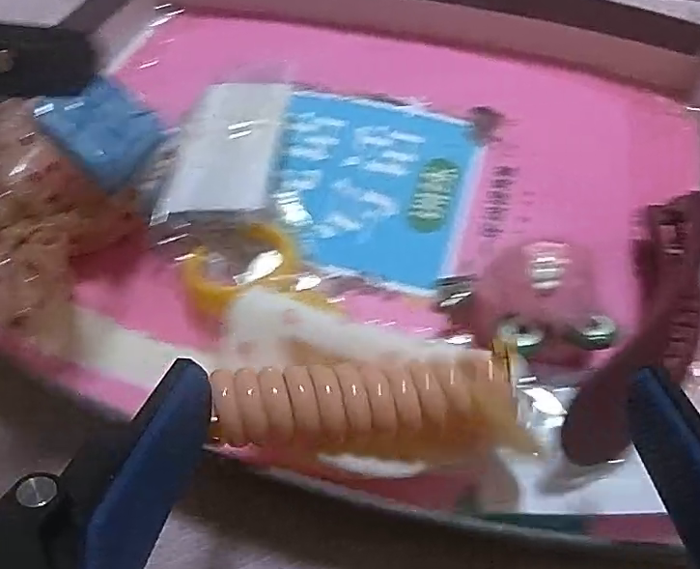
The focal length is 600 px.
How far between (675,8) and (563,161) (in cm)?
15.7

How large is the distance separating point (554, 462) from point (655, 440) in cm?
5.6

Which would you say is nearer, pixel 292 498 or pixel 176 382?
pixel 176 382

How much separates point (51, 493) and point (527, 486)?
0.377 ft

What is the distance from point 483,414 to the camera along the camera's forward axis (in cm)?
12.8

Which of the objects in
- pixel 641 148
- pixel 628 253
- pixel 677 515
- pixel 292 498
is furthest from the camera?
pixel 641 148

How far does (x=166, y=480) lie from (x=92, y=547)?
25mm

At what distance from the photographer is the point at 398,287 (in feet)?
0.633

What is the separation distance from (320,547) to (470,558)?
39mm

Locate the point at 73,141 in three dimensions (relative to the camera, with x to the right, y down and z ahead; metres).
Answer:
(-0.092, -0.044, 0.176)

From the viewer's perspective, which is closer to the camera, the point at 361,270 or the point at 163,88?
the point at 361,270

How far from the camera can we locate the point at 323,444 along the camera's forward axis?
0.415 ft

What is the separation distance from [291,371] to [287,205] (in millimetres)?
96

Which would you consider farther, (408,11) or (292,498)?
(408,11)

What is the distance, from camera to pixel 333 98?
245 mm

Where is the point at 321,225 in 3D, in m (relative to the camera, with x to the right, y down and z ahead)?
(-0.010, -0.021, 0.209)

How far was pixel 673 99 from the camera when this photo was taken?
0.785ft

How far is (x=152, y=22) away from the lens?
29.7 centimetres

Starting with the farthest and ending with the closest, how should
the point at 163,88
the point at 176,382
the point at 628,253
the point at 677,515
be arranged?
the point at 163,88 → the point at 628,253 → the point at 176,382 → the point at 677,515

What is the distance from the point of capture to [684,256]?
15.6cm

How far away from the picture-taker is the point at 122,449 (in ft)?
0.282

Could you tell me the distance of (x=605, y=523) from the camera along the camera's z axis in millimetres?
135

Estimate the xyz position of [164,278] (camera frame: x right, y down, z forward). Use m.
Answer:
(-0.065, -0.001, 0.201)
